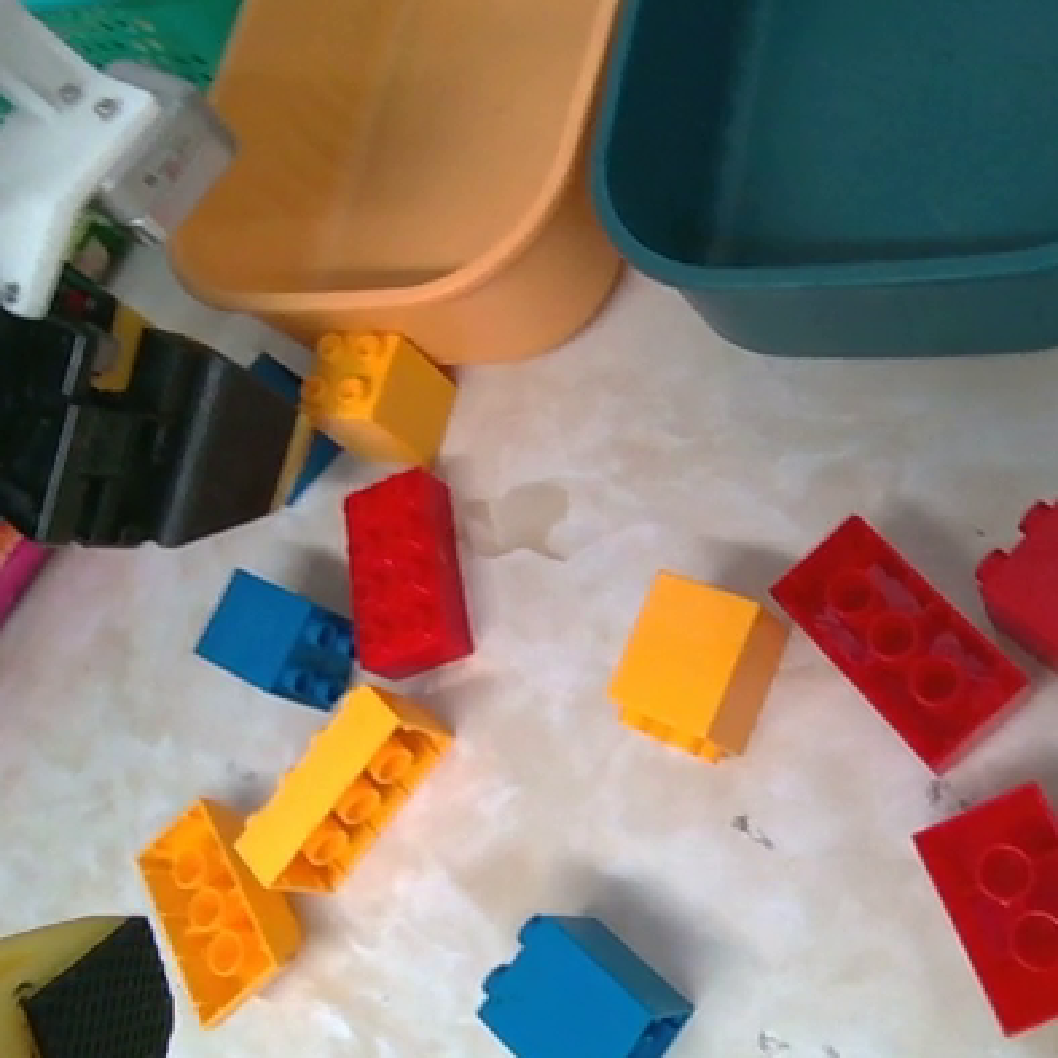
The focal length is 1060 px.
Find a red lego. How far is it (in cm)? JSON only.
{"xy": [930, 672], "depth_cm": 26.5}
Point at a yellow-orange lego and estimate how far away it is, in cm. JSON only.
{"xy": [702, 653], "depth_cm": 27.8}
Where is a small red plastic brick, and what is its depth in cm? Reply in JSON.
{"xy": [1013, 887], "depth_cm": 24.0}
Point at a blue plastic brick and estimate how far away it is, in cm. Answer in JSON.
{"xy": [584, 1013], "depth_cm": 26.0}
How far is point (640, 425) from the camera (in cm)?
34.6
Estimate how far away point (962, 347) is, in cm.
29.3
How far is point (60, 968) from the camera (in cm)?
7.8
